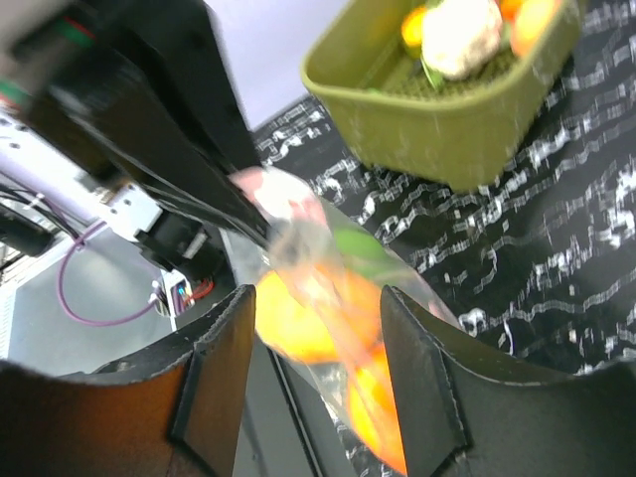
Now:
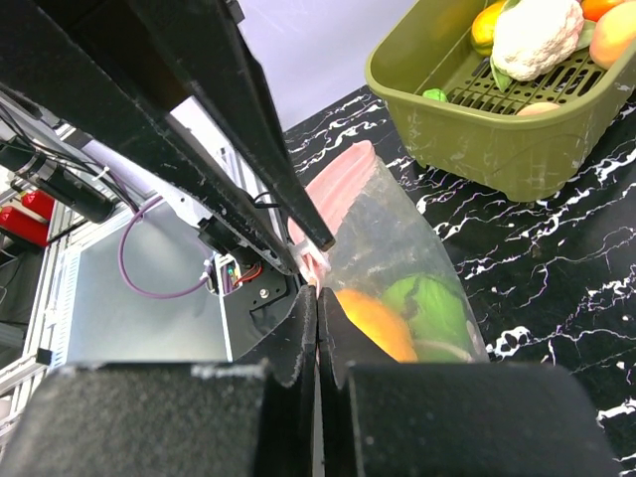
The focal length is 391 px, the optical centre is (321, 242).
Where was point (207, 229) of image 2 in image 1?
[146, 242]
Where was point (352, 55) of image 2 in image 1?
[291, 66]
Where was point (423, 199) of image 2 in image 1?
[372, 199]
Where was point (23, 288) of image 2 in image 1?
out of view
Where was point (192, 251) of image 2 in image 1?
[138, 274]
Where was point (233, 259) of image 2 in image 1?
[182, 278]
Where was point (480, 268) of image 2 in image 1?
[432, 260]
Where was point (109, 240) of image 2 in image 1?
[49, 273]
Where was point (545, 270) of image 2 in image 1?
[493, 254]
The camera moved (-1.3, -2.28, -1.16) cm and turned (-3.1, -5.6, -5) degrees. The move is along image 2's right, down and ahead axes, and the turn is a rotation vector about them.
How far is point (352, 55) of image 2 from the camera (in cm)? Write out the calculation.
Same point in image 1: (291, 66)
Lens distortion: small
Corrected for the turn = (291, 66) rotated by (3.1, 5.6, 5) degrees = (346, 40)
Shift in y = 40 - 55 = -15 px
Pixels from centre = 40 - 242 = -202 px
Depth = (focal length × move down - pixels from centre × move ahead) / shift = (391 × (-2.28) - (-202) × (-1.16)) / (-15) = (-891.48 - 234.32) / (-15) = -1125.8 / (-15) = 75.1 cm
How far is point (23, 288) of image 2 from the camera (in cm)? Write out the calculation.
Same point in image 1: out of view, so can't triangulate
Estimated depth ≈ 238.0 cm
